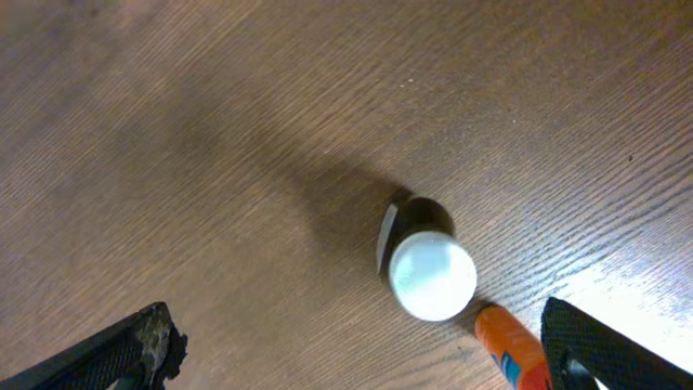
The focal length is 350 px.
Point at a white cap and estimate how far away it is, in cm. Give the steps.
Location: (431, 274)
Endpoints: (399, 243), (464, 308)
Span in the image = sqrt((464 - 399)^2 + (308 - 243)^2) = 92 px
Physical span: about 3.3 cm
Depth = focal length * physical span / span in the image = 350 * 3.3 / 92 = 12.6 cm
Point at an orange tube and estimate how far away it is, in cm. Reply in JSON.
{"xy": [509, 349], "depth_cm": 18.6}
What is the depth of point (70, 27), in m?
0.25
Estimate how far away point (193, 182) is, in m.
0.25
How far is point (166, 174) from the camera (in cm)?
24.8
